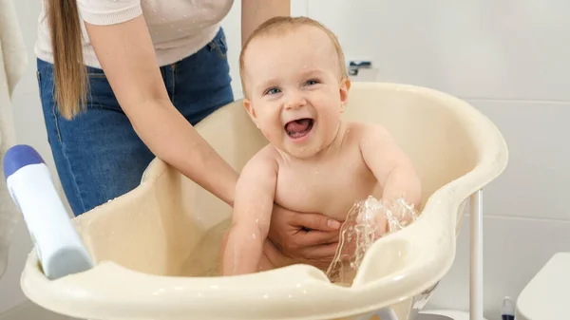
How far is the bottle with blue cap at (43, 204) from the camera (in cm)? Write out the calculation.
Endpoints: (12, 146), (72, 273)
Physical size ~ 13.1 cm
Apparent size = sqrt((72 - 12)**2 + (273 - 146)**2) = 140 px
Focal length ~ 1260 px
Distance from the camera = focal length * physical size / apparent size = 1260 * 13.1 / 140 = 117.9 cm
